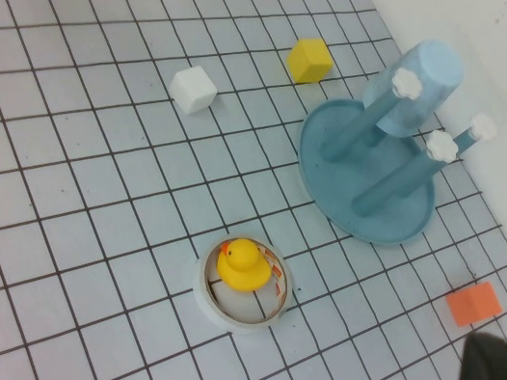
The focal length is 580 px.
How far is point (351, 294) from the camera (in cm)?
60.0
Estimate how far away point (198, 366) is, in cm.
49.6
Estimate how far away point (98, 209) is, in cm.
51.3
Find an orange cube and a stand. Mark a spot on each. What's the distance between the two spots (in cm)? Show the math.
Orange cube: at (473, 305), depth ~ 63.2 cm
Stand: at (370, 203), depth ~ 62.2 cm
Offset across the image ~ 15.7 cm
Depth offset = 63.2 - 62.2 = 1.0 cm
Distance = sqrt(offset across the image**2 + depth offset**2) = sqrt(15.7**2 + 1.0**2) = 15.7 cm
